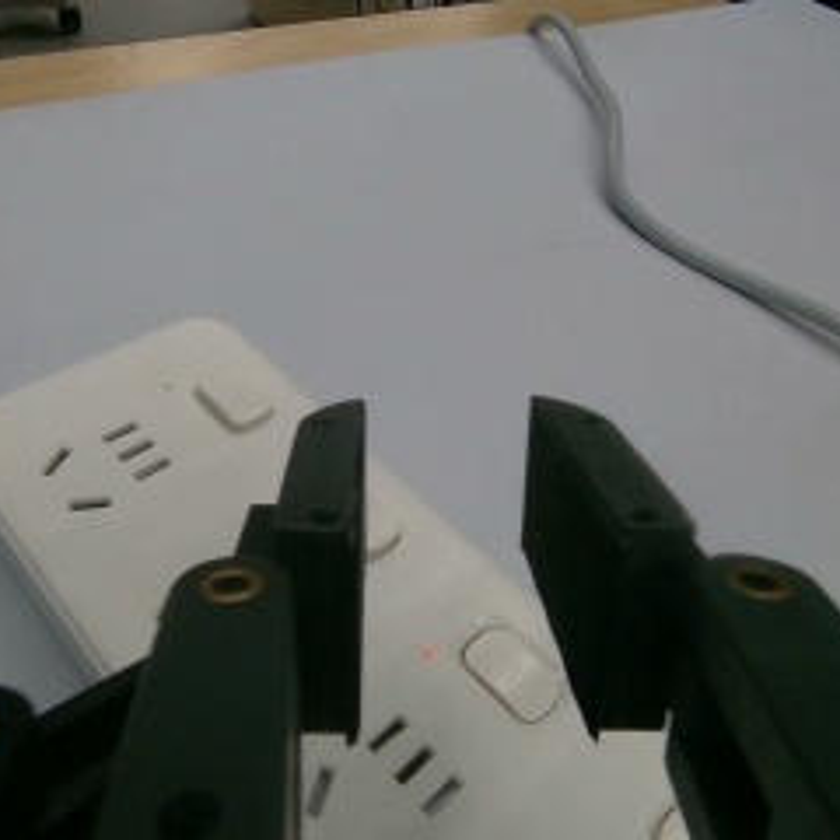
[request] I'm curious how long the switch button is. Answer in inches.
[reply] Lengthwise, the switch button comes in at around 0.7 in.
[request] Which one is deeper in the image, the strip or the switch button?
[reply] From the camera's viewpoint, the farther of the switch button and the strip is the strip.
